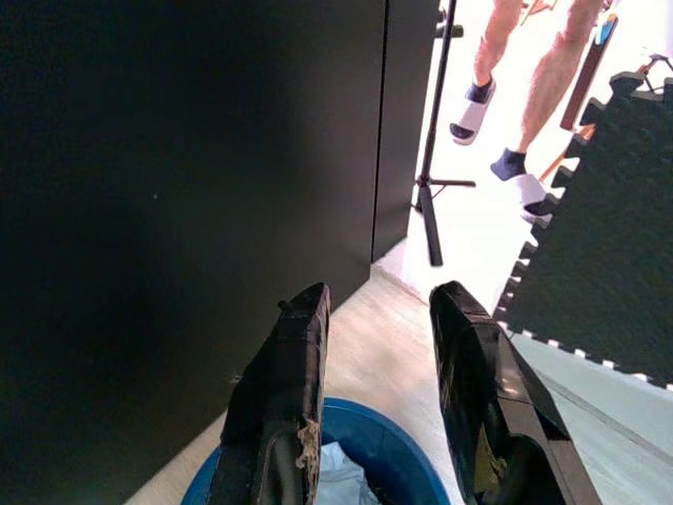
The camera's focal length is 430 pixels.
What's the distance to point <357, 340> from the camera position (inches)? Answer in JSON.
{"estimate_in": 34.3}

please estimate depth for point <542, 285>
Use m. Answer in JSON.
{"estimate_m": 0.735}

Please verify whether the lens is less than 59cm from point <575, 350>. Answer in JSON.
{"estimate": false}

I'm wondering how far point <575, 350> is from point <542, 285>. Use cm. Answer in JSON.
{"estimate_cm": 18.2}

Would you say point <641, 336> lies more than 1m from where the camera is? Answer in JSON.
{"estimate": false}

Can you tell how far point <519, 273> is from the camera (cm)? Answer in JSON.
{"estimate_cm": 74.5}

